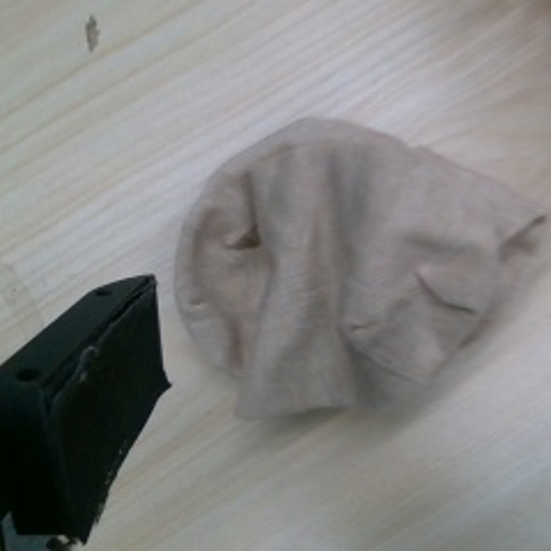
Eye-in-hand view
<question>how wide the beige fabric sock is?
[a] 44 millimeters
[b] 71 millimeters
[c] 113 millimeters
[d] 27 millimeters</question>
<answer>c</answer>
